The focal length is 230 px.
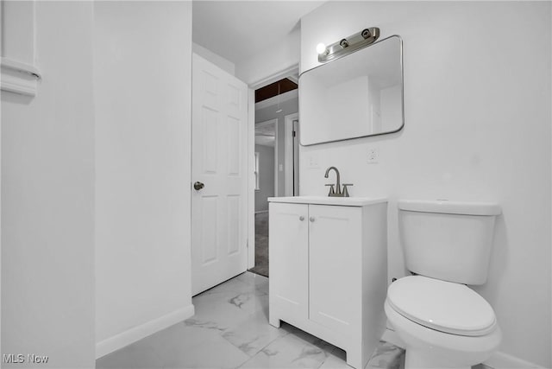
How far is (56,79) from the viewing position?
0.51m

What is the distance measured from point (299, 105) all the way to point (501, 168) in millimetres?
1350

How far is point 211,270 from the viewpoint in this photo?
2012 mm

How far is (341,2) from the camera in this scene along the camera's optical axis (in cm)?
166

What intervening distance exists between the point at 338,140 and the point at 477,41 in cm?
86

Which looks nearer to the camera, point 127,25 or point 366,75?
point 127,25

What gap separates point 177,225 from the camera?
4.97 ft

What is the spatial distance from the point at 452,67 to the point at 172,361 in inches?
83.6

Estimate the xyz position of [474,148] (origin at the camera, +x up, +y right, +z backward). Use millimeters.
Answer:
(187, 1024, -1180)

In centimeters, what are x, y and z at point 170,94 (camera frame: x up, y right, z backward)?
(58, -68, -147)

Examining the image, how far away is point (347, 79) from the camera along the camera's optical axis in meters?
1.65

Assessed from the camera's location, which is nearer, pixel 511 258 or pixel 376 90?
pixel 511 258

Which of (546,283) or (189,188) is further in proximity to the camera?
(189,188)

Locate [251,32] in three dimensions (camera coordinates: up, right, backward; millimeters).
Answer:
(1387, -225, -2092)

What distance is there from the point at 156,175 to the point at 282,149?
3.03 meters

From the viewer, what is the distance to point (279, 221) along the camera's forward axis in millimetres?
1424

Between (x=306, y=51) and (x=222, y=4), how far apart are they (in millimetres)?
758

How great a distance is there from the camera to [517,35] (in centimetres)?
109

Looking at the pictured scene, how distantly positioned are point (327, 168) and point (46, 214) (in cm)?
152

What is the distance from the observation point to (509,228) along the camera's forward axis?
1102 millimetres

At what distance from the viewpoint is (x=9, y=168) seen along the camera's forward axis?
447 millimetres

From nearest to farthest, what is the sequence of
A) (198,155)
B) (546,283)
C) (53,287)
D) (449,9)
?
(53,287) → (546,283) → (449,9) → (198,155)

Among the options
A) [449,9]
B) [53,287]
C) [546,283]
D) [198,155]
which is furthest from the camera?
[198,155]
